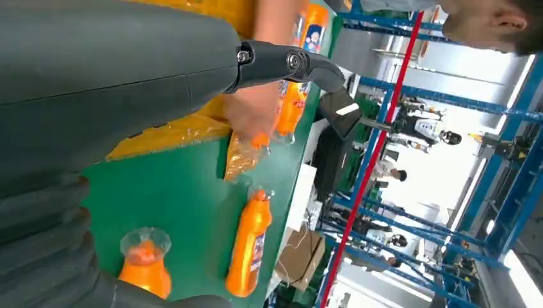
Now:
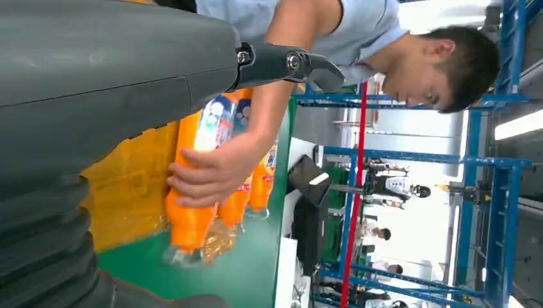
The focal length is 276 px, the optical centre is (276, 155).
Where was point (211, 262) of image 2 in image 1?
[233, 178]
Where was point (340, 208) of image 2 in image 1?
[363, 143]
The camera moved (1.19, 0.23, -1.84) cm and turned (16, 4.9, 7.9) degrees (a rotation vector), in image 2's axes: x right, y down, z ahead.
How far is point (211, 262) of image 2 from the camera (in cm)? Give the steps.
Match in image 1: (233, 178)
Lens distortion: small
Corrected for the turn = (233, 178) rotated by (-16, -4.9, -7.9) degrees = (214, 269)
Parallax in y = 269 - 262 = 7 px, too small to triangulate
Estimated depth ≈ 50.5 cm
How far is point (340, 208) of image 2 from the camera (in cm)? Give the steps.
Match in image 1: (363, 143)
Lens distortion: small
Corrected for the turn = (363, 143) rotated by (-16, -4.9, -7.9) degrees = (342, 210)
Parallax in x = 342 - 340 = 2 px, too small to triangulate
Estimated depth ≈ 207.5 cm
